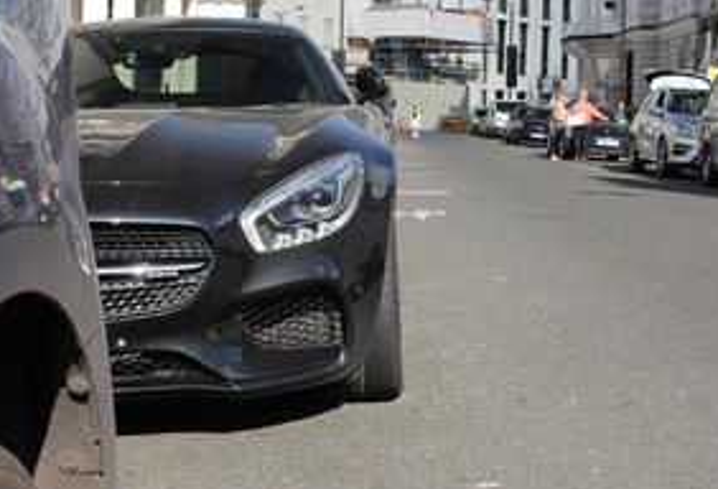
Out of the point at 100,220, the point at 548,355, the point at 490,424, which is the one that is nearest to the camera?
the point at 100,220

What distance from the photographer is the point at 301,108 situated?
619cm

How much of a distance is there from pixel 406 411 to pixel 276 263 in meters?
1.25

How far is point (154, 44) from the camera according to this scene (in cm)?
690

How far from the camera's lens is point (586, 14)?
72673mm

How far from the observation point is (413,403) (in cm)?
593

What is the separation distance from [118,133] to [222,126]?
408mm

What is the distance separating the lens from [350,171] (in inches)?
205

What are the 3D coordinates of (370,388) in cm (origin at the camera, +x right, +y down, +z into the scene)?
(4, 58, 585)

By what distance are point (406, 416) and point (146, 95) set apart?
205cm

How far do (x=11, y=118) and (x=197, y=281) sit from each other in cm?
288

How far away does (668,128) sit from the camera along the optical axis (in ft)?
83.6

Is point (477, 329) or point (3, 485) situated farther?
point (477, 329)

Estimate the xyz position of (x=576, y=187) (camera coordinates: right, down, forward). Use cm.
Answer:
(310, -82, 2070)

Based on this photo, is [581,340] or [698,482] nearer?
[698,482]

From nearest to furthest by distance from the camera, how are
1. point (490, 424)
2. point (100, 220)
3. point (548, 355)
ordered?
1. point (100, 220)
2. point (490, 424)
3. point (548, 355)

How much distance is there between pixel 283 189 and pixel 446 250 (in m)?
6.79

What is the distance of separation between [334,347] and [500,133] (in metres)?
59.5

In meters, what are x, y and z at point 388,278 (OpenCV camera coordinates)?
(0.11, 0.13, 5.64)

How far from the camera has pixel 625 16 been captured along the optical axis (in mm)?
60822

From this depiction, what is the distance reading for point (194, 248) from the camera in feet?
15.6

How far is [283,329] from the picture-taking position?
4906 mm
